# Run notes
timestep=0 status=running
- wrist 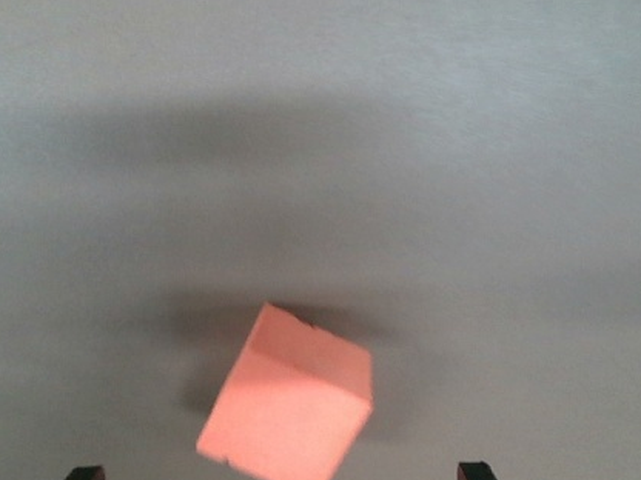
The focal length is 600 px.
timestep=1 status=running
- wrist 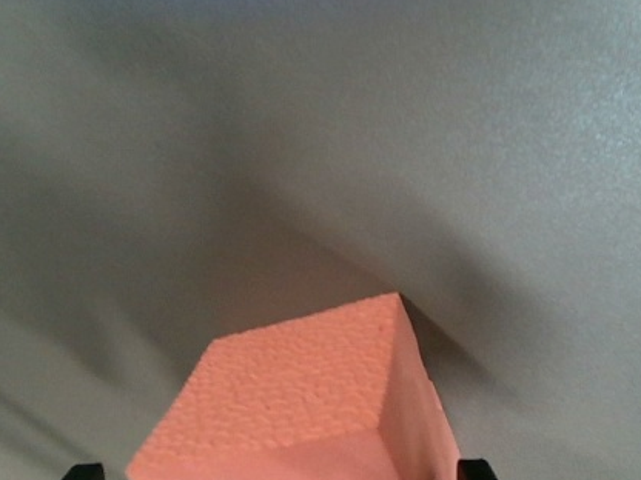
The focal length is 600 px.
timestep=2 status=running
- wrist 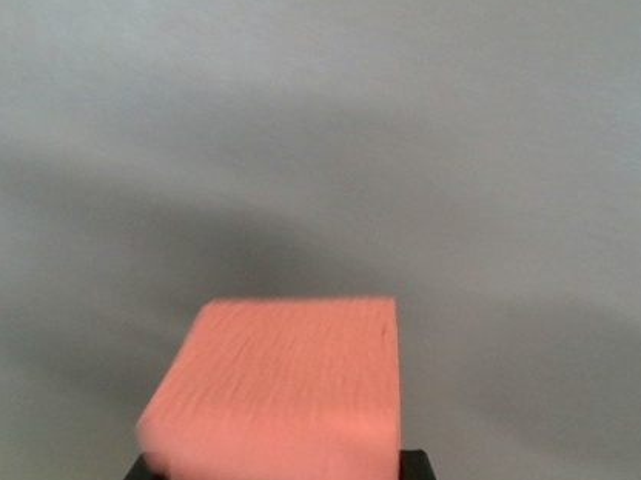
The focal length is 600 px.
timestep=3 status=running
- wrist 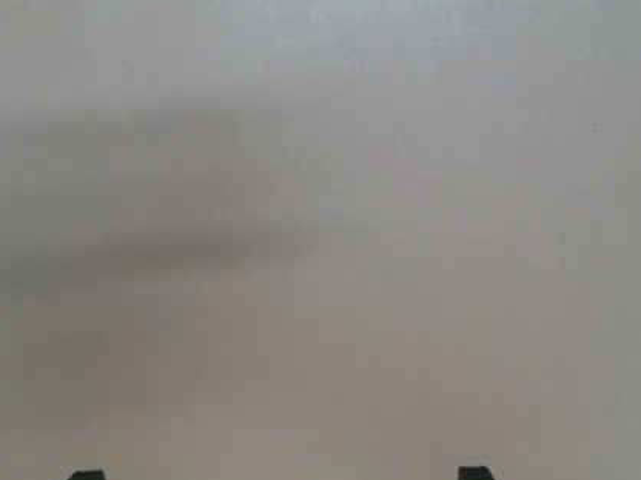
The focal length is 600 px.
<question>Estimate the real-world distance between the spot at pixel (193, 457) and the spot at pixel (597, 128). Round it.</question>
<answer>56 centimeters</answer>
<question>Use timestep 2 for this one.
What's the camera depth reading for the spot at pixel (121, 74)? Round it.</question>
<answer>37 centimeters</answer>
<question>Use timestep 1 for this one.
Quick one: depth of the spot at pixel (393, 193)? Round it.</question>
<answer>16 centimeters</answer>
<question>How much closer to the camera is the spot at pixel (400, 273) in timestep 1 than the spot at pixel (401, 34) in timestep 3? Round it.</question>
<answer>38 centimeters</answer>
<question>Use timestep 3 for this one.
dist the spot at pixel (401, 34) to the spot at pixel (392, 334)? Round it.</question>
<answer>31 centimeters</answer>
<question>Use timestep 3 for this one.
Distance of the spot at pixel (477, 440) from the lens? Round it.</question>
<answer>71 centimeters</answer>
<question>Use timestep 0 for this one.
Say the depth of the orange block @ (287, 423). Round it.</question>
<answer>27 centimeters</answer>
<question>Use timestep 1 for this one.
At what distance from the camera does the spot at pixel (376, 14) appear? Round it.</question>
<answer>15 centimeters</answer>
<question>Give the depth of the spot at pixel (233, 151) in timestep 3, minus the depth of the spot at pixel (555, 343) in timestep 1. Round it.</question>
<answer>40 centimeters</answer>
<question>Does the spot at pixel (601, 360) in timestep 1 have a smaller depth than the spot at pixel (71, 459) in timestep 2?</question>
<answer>yes</answer>
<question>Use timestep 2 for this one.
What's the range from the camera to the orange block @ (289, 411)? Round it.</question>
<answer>14 centimeters</answer>
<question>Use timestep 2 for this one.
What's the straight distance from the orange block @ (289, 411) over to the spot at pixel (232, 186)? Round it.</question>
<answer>24 centimeters</answer>
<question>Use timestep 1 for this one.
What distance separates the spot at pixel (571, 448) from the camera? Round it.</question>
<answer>18 centimeters</answer>
